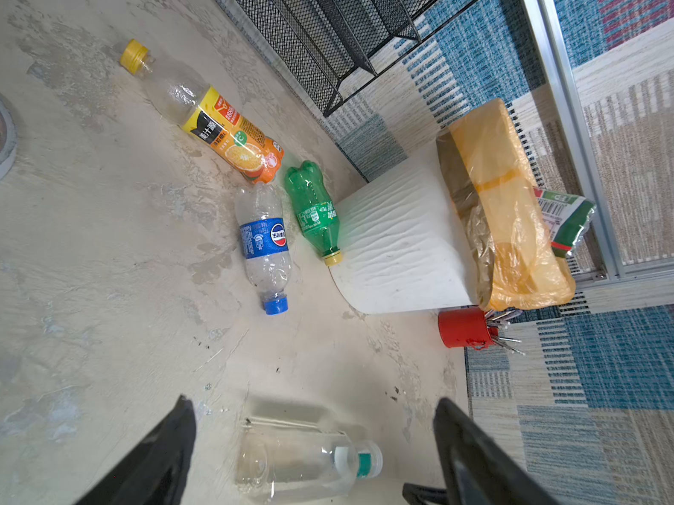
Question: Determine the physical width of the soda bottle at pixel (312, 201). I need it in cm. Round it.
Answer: 6

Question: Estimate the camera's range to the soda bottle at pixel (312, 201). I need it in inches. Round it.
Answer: 18

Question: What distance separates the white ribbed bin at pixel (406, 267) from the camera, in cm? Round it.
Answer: 41

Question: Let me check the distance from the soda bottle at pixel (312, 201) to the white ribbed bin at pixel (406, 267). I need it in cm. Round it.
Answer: 17

